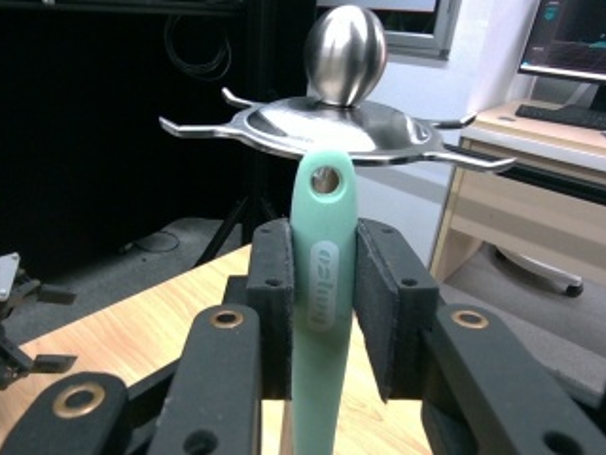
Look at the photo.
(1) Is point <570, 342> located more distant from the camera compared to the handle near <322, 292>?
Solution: Yes
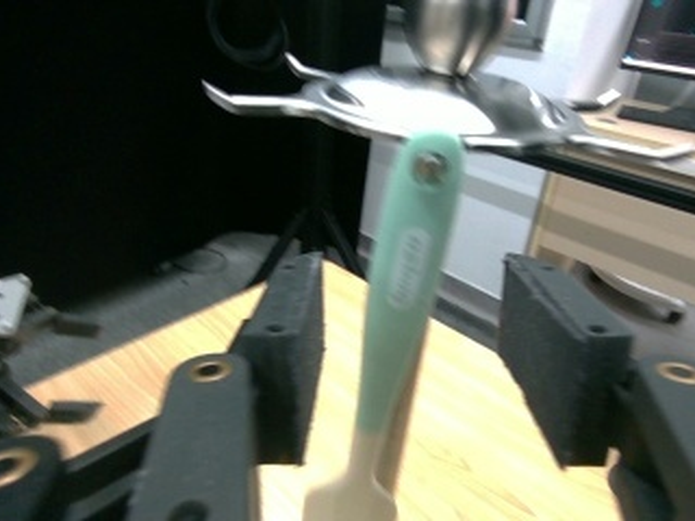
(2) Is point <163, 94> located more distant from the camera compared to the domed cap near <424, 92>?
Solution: Yes
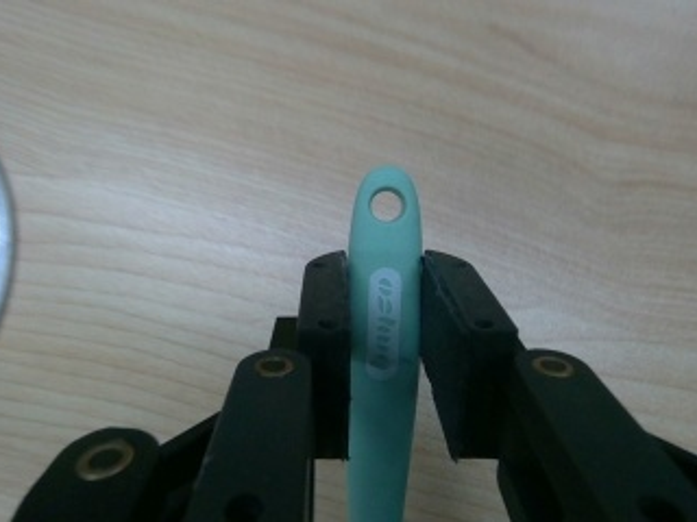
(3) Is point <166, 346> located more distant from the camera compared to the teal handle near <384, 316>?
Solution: Yes
